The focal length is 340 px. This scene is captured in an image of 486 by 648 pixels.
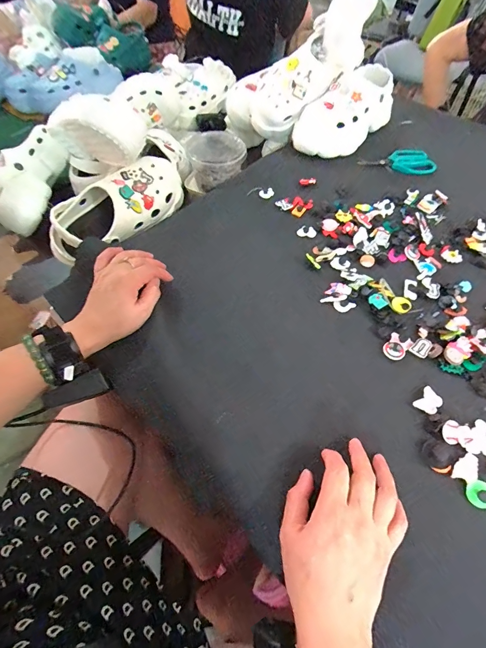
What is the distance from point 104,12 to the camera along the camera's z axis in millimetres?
1037

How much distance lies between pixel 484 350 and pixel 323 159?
0.487 meters

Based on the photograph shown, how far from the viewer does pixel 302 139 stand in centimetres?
68.1

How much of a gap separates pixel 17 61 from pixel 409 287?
1155 mm

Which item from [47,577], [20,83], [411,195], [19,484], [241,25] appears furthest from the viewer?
[241,25]

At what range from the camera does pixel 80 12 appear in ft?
3.231

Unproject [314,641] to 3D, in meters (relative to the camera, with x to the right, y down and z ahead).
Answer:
(0.051, 0.229, 0.242)

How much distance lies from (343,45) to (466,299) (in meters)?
0.514

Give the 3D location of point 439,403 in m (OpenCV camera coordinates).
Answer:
(0.224, 0.090, 0.384)

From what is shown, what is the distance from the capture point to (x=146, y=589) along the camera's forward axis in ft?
1.412

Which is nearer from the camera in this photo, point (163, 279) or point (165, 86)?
point (163, 279)

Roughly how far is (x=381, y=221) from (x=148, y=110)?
62.2cm

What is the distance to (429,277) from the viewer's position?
19.56 inches

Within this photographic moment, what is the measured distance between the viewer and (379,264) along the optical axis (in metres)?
0.516

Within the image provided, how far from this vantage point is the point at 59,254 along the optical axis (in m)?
0.590

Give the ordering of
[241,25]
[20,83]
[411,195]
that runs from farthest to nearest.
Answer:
[241,25] → [20,83] → [411,195]

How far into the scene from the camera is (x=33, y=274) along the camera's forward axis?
1.978 ft

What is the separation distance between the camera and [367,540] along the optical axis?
0.273 meters

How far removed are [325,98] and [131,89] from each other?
442 millimetres

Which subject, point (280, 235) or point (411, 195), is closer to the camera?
point (280, 235)

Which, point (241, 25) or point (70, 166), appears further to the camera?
point (241, 25)

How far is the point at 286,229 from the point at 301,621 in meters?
0.491

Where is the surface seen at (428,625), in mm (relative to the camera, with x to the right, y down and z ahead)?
(166, 270, 301)
